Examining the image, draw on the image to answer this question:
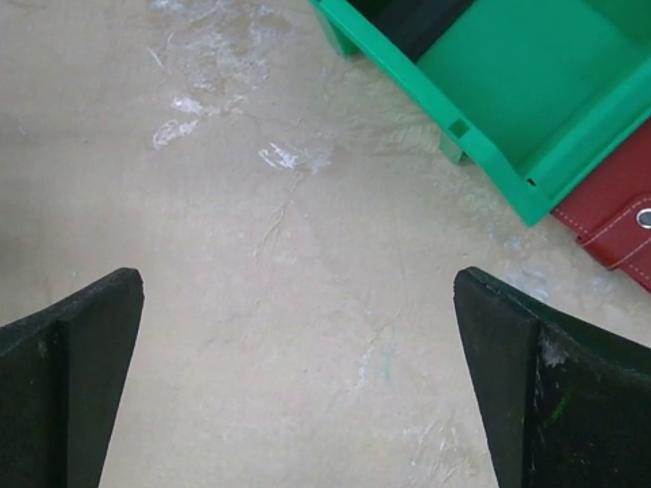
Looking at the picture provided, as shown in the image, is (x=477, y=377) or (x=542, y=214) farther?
(x=542, y=214)

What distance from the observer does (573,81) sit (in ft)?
0.95

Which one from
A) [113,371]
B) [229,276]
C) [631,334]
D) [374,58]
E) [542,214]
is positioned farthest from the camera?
[229,276]

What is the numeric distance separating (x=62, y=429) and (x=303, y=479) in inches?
9.96

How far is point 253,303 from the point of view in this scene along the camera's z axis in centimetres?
33.0

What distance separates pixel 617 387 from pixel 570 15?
0.891 feet

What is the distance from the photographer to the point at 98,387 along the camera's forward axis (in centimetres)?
11.8

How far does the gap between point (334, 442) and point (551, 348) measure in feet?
0.82

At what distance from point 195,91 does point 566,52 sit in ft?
0.72

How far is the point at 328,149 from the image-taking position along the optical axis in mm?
319

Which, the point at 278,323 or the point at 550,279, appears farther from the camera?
the point at 278,323

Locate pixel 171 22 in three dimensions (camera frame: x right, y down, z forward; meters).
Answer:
(-0.101, -0.145, 0.337)

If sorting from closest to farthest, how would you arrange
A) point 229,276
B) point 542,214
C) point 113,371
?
1. point 113,371
2. point 542,214
3. point 229,276

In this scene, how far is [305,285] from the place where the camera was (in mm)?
324

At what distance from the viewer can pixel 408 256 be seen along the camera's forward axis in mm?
311

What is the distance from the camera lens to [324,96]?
12.53 inches

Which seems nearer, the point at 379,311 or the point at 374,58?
the point at 374,58

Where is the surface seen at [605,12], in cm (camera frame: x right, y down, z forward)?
(14.7, -12.2, 27.9)

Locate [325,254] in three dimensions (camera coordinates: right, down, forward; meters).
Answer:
(0.000, 0.006, 0.321)

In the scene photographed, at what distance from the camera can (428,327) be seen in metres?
0.31

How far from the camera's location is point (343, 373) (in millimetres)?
320

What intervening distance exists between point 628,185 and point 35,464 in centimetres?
27.6

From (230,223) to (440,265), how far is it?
0.426 feet
